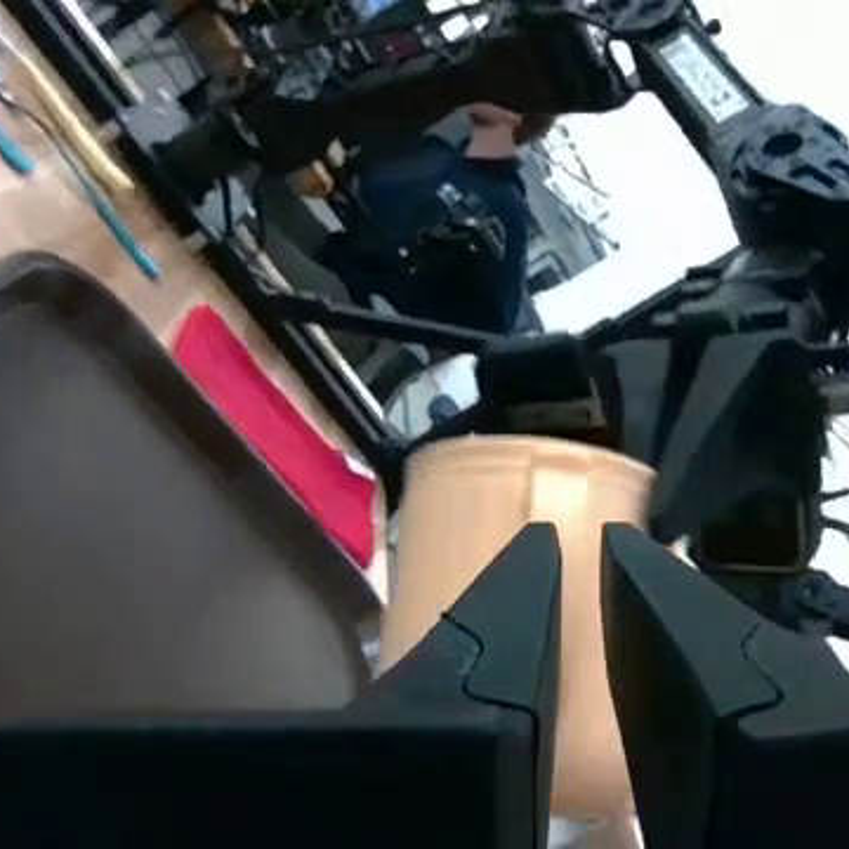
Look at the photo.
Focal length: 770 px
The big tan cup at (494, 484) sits 0.186 metres from the camera.
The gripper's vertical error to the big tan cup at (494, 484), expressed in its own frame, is 0.020 metres down.
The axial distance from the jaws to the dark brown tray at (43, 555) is 0.187 metres.
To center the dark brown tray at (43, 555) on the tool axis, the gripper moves 0.212 metres left and 0.104 metres down.
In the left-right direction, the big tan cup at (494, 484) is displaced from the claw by 0.016 metres left.
